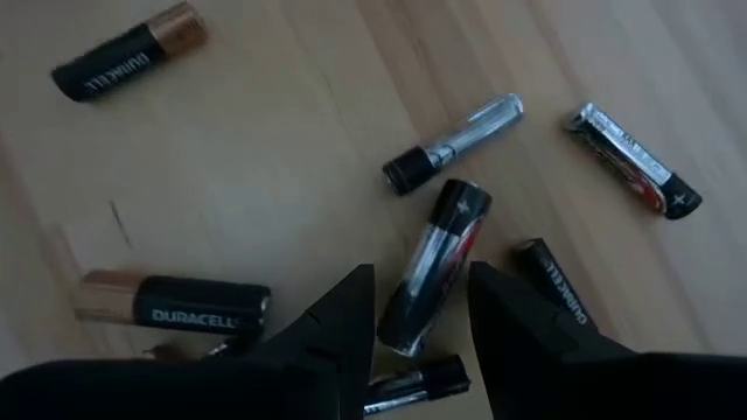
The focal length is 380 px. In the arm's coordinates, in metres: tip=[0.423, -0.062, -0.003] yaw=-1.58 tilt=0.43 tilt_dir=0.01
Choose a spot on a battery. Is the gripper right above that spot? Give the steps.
Battery: at (665, 191)
Spot straight below the gripper: (412, 276)
Gap right in the image ≈ 0.071 m
Gap up in the image ≈ 0.024 m
Image right, in the arm's axes = (cos(yaw), sin(yaw)) = (cos(-1.58), sin(-1.58)) = (-0.009, -1.000)
Image up, in the arm's axes = (-sin(yaw), cos(yaw)) = (1.000, -0.009)
Move = gap right × image right + gap up × image up = 0.071 × (-0.009, -1.000) + 0.024 × (1.000, -0.009) = (0.023, -0.071) m
New position = tip + move = (0.423, -0.062) + (0.023, -0.071) = (0.446, -0.133) m
Distance to move = √(0.023² + (-0.071)²) = 0.075 m
Lined up (within 0.02 m)? 0.075 ≥ 0.02, so no
